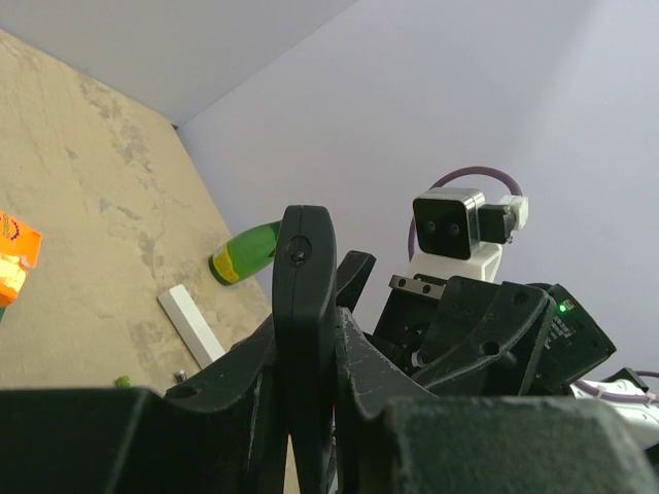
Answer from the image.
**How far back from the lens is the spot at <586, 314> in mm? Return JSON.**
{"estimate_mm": 253}

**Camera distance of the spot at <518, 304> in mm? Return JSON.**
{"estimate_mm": 194}

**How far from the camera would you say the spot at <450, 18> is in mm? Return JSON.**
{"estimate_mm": 778}

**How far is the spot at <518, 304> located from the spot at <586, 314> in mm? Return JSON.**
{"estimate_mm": 94}

